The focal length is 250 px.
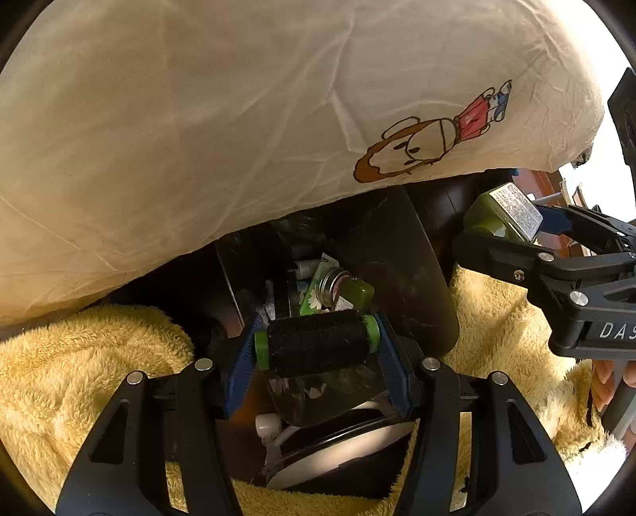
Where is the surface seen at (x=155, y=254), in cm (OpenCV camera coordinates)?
(-9.8, -0.1, 12.4)

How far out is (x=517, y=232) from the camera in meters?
0.094

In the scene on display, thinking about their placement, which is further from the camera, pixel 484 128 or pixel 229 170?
pixel 484 128

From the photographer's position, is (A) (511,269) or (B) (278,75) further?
(A) (511,269)

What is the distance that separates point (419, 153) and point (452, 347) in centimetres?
19.2

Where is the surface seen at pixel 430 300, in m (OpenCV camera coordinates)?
(0.113, 0.045, 0.227)

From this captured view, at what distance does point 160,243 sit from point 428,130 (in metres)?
0.165

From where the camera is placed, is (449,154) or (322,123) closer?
(322,123)

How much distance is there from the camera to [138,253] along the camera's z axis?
11.1 cm

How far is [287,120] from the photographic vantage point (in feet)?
0.255

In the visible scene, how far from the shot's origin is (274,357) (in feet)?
0.292

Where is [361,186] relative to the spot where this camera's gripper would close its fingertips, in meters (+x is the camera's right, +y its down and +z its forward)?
(0.031, -0.085, 0.041)

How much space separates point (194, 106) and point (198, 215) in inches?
2.61

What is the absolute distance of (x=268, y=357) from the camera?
9.2cm

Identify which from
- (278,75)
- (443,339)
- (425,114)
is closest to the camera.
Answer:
(278,75)

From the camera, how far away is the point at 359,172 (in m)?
0.147

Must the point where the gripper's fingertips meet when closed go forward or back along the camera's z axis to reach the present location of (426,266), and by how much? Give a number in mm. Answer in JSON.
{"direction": "forward", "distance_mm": 99}

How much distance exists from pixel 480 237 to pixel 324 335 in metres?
0.079

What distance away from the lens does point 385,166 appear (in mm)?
152

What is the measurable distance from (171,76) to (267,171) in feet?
0.215

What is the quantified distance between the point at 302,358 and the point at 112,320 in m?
0.213

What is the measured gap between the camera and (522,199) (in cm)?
11.4

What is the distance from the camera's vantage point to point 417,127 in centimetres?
11.2

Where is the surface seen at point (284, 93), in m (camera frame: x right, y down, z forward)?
(-0.011, -0.051, 0.065)

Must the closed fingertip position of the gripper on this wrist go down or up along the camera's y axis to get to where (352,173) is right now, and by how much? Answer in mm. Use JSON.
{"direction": "up", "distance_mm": 86}

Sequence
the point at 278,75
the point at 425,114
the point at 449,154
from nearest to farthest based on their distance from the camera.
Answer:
1. the point at 278,75
2. the point at 425,114
3. the point at 449,154

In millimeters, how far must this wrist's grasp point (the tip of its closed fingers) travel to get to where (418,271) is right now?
144
